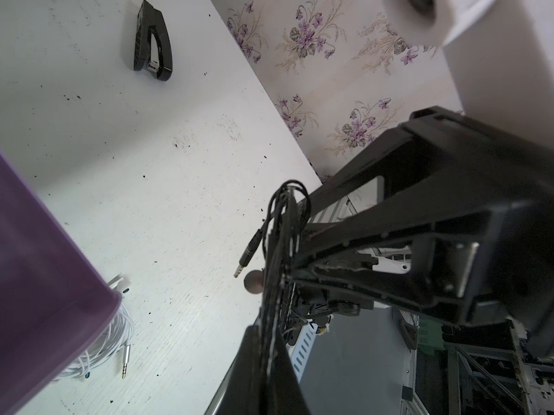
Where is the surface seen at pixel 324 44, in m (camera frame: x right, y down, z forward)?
(0.103, -0.331, 0.507)

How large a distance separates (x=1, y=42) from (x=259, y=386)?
1.293ft

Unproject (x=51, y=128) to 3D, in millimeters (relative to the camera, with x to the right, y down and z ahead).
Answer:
(-250, -82, 245)

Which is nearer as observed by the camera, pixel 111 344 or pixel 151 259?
pixel 111 344

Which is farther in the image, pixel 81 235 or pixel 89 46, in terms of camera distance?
pixel 89 46

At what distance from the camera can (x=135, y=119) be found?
0.312 metres

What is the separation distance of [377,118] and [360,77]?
0.310 feet

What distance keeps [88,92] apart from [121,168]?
0.318 ft

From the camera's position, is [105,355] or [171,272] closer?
[105,355]

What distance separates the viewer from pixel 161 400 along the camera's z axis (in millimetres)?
263

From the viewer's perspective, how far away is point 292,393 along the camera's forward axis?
0.203ft

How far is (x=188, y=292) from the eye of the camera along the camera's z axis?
0.311 meters

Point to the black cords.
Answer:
(283,223)

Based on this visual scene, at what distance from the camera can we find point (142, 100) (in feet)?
1.068

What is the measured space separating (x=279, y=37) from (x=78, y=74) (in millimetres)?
421

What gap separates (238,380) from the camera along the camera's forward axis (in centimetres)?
6.5

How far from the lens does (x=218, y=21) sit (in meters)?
0.476

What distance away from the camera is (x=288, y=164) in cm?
53.2
